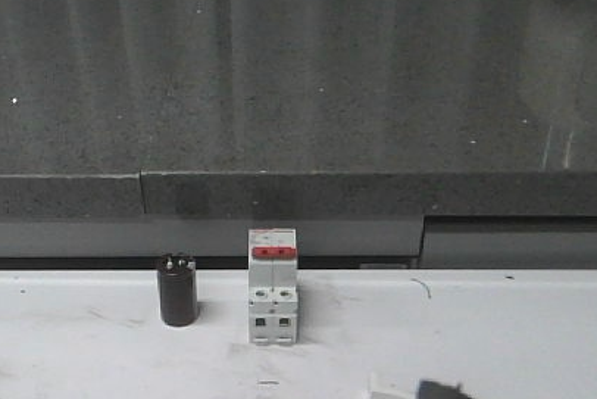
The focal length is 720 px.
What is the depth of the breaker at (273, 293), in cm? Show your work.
Actual size ≈ 8.4 cm
Edges: (273, 228), (273, 342)
Size in the image = 342 − 228 = 114 px
Distance from the camera = focal length × actual size / size in the image = 720 × 8.4 / 114 = 53.1 cm
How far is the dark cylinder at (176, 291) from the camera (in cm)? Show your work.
Actual size ≈ 5.8 cm
Edges: (174, 253), (179, 325)
Size in the image = √((179 − 174)² + (325 − 253)²) = 72 px
Distance from the camera = focal length × actual size / size in the image = 720 × 5.8 / 72 = 58.0 cm
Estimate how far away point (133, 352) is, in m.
0.543
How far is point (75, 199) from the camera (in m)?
0.586
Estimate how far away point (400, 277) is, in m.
0.598
